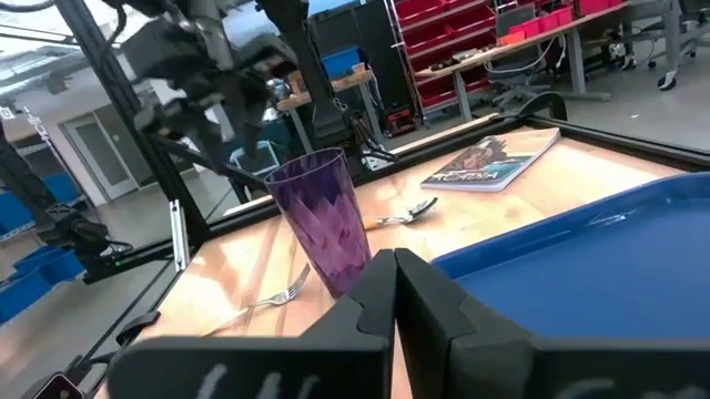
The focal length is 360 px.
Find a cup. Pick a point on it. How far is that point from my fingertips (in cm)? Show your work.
Where the fingertips would meet: pixel (391, 262), depth ≈ 10.9 cm
Cup: pixel (308, 184), depth ≈ 34.3 cm
Ahead = object depth − fingertip depth = 34.3 − 10.9 = 23.4 cm
Right of the fingertips ≈ -5.6 cm
Down from the fingertips ≈ -3.4 cm
Straight-line distance = √(ahead² + right² + down²) = √(23.4² + (-5.6)² + (-3.4)²) = 24.3 cm
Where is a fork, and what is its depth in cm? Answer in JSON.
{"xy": [282, 298], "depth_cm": 44.9}
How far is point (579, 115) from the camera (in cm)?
301.2
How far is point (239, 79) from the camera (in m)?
0.363
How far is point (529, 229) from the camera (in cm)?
36.8
